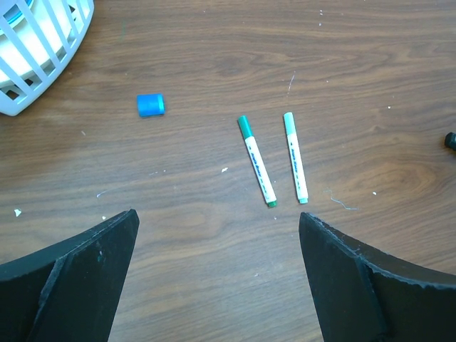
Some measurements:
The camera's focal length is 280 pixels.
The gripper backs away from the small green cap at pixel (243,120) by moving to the left.
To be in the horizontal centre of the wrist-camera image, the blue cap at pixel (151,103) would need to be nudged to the right.
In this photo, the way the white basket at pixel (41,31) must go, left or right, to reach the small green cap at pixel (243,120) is right.
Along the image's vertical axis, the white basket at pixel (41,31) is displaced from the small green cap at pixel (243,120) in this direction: up.
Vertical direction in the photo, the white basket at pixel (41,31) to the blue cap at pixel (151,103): down.
